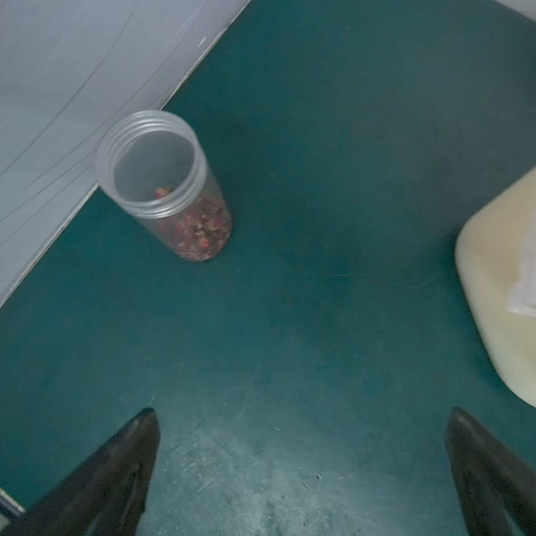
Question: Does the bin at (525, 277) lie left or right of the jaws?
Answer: right

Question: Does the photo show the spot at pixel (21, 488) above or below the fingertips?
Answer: below

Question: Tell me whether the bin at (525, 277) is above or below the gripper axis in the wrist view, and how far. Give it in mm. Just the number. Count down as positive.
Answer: -6

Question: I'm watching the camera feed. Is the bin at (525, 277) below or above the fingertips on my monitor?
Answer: above

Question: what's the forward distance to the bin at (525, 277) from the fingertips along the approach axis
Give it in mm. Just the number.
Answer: 78

